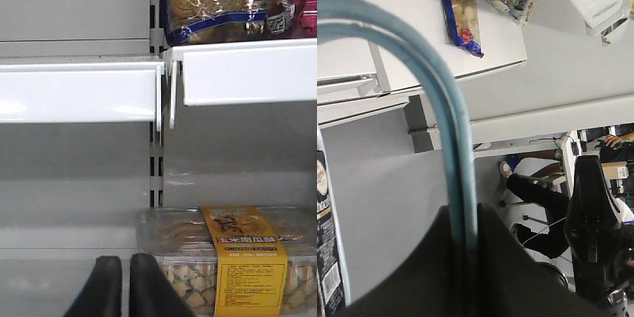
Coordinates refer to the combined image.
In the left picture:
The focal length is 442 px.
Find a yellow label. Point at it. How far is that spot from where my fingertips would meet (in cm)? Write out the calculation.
Where the fingertips would meet: pixel (121, 286), depth ≈ 12.0 cm
Yellow label: pixel (239, 259), depth ≈ 46.8 cm
Forward = object depth − fingertip depth = 46.8 − 12.0 = 34.8 cm
Right of the fingertips ≈ 12.5 cm
Down from the fingertips ≈ 5.7 cm
Distance = √(forward² + right² + down²) = √(34.8² + 12.5² + 5.7²) = 37.4 cm
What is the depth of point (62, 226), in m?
0.65
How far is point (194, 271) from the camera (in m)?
0.49
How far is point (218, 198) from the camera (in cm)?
62.2
